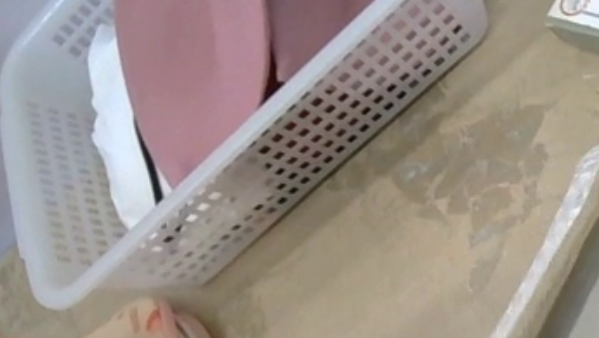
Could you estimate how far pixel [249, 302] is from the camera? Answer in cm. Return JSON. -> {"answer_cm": 51.7}
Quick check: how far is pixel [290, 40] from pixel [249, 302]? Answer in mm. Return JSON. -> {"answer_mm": 184}
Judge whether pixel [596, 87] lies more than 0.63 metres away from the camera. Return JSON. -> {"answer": false}
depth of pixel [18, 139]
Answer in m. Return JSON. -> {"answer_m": 0.581}
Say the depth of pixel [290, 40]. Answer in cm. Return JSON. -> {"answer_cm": 43.0}
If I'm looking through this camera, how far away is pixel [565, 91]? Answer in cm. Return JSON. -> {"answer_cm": 41.7}
